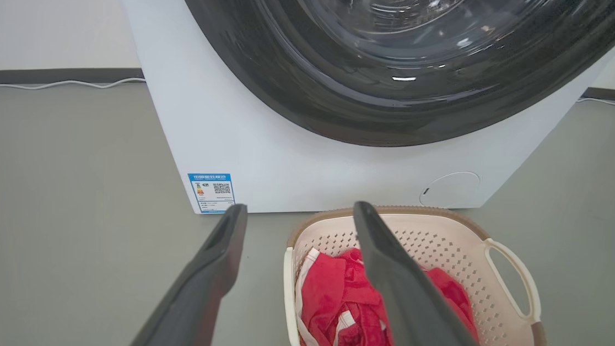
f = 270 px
The depth of point (x=457, y=139) is 41.1 cm.
Between point (x=108, y=201) and point (x=457, y=139), the distance is 58.9 cm.
The depth of point (x=21, y=288) is 34.5 cm.
The real-world distance between point (x=272, y=109) and point (x=216, y=145) is approximately 9.1 cm.
The distance of point (x=289, y=167) from point (x=21, y=288) is about 41.0 cm.
Measured from the camera, point (x=216, y=145) is 36.3 cm away.
Measured from the camera, the farther of point (x=289, y=167) and point (x=597, y=237) is point (x=597, y=237).
Point (x=272, y=109) appears at a camera distance of 33.8 cm.
